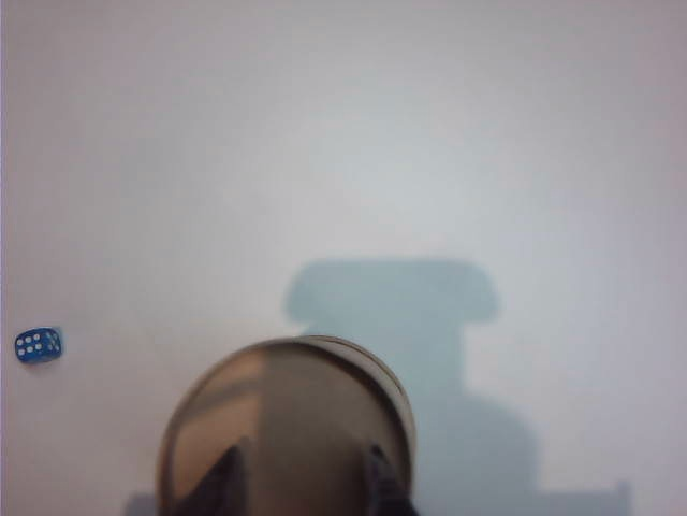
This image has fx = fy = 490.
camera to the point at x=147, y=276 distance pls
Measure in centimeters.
20.7 centimeters.

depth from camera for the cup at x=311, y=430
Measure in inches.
4.1 inches.

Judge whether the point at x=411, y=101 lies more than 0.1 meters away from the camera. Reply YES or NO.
YES.

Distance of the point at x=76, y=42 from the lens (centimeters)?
23.7 centimeters.

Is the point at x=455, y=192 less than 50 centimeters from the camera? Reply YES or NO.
YES.

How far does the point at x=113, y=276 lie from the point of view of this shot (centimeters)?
20.7 centimeters.

